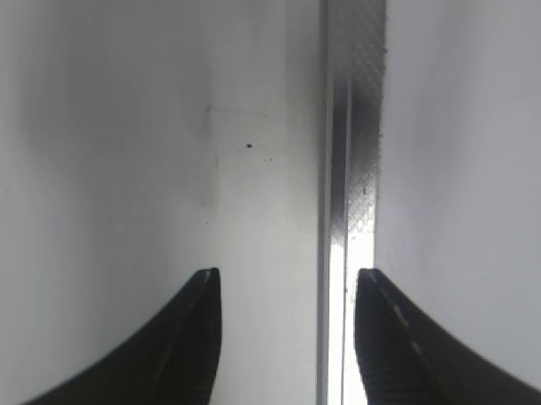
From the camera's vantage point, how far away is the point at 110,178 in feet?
0.478

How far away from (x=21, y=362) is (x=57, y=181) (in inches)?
2.87

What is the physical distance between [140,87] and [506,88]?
4.52 inches

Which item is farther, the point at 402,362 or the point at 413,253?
the point at 413,253

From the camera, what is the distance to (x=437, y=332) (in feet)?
0.281

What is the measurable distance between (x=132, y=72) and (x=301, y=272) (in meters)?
0.087

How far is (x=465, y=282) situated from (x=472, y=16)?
0.289ft

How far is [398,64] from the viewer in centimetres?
13.4

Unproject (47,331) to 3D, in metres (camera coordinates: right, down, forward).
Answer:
(-0.081, 0.047, 0.162)

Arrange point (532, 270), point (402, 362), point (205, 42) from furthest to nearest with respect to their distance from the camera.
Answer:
point (532, 270) → point (205, 42) → point (402, 362)

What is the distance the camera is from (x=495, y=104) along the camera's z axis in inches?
5.41

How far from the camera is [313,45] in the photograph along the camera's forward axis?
0.133 m

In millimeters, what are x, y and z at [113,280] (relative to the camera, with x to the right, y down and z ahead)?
(-55, 28, 156)

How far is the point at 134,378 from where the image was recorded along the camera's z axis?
71 millimetres

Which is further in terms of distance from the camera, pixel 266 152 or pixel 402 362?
pixel 266 152

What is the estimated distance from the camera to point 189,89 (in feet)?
0.450

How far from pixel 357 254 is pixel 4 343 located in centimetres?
13.3

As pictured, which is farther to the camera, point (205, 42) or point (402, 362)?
point (205, 42)

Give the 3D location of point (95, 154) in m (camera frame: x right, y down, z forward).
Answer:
(-0.058, -0.016, 0.143)

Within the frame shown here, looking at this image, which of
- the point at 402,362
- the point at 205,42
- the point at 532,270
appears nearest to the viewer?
the point at 402,362

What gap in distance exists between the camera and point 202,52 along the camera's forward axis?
0.134m

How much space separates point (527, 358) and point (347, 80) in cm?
12.2

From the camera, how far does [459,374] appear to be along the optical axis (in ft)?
0.236
